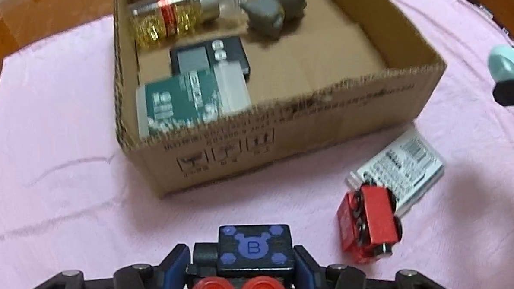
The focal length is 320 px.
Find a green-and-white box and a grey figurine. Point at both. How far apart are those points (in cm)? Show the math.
Green-and-white box: pixel (193, 101), depth ≈ 22.3 cm
Grey figurine: pixel (277, 6), depth ≈ 28.1 cm
Gap in the image plane ≈ 13.1 cm
Depth gap = 28.1 − 22.3 = 5.8 cm
Straight-line distance = √(gap in the image plane² + depth gap²) = √(13.1² + 5.8²) = 14.3 cm
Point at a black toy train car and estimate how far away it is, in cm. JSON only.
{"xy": [245, 270], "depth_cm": 13.0}
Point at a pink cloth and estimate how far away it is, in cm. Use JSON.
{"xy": [63, 188], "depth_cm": 25.8}
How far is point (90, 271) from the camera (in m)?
0.225
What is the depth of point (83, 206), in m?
0.250
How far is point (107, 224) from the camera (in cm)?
24.2
